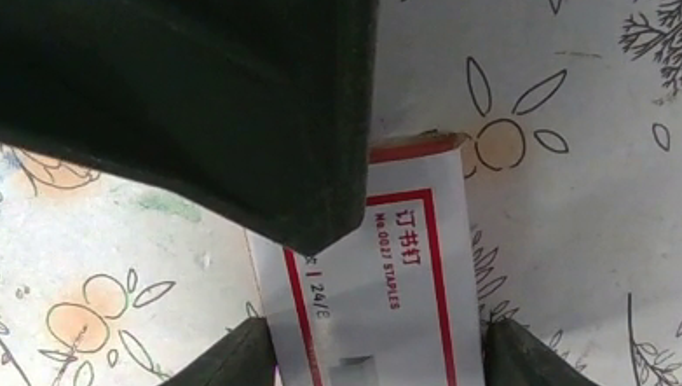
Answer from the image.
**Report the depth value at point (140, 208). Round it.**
roughly 6 in

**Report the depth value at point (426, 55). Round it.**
roughly 5 in

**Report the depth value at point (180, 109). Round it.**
roughly 4 in

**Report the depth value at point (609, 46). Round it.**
roughly 5 in

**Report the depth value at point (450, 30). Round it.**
roughly 5 in

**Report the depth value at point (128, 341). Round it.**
roughly 6 in

